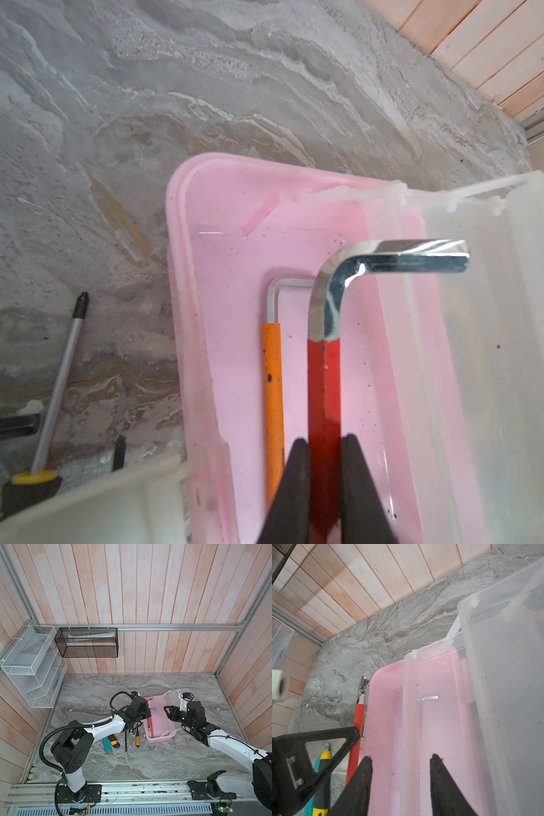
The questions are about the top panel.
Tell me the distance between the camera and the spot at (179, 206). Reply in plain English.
It's 12.9 cm away.
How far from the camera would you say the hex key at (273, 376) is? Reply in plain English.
Its depth is about 19.3 cm.
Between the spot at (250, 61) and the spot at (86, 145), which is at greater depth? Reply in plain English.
It's the spot at (250, 61).
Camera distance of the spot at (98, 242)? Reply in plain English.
About 18.1 cm from the camera.
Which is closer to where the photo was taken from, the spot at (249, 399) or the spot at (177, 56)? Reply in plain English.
The spot at (249, 399) is the nearer one.
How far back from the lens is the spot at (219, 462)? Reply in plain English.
11.3 cm from the camera.
